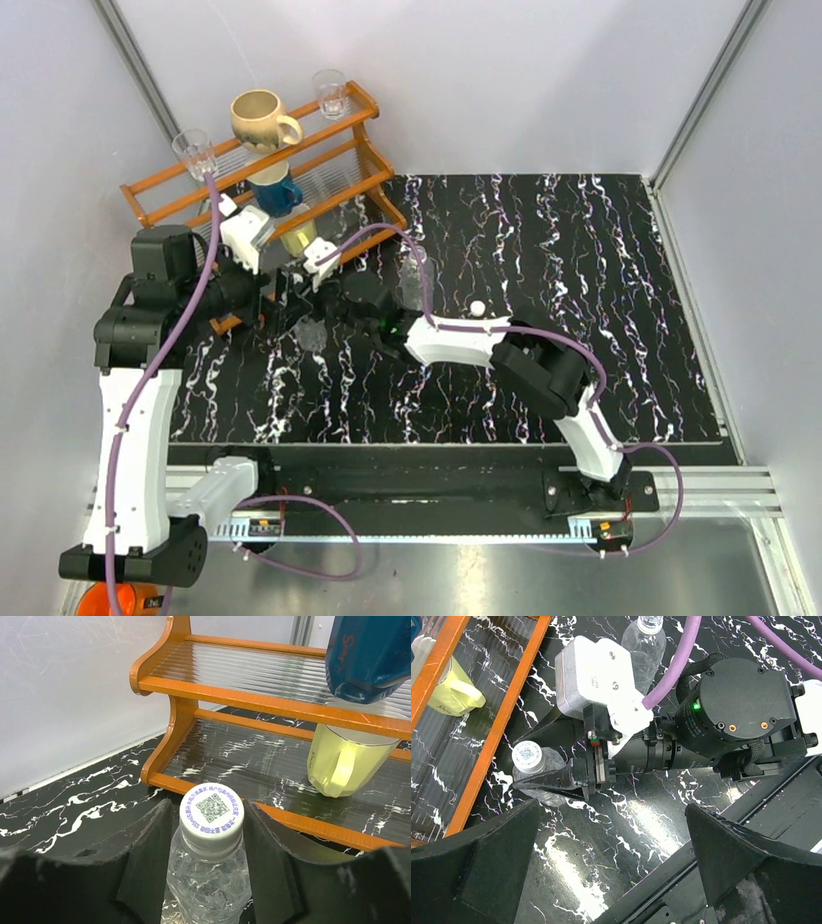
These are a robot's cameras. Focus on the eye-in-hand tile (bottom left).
<question>How broad is the white cap at x=212, y=813? Answer in metres. Round it. Number only.</question>
<answer>0.03</answer>
<question>Quick one: the orange rack at x=192, y=683 or the white cap at x=212, y=813, which is farther out from the camera?</question>
<answer>orange rack</answer>
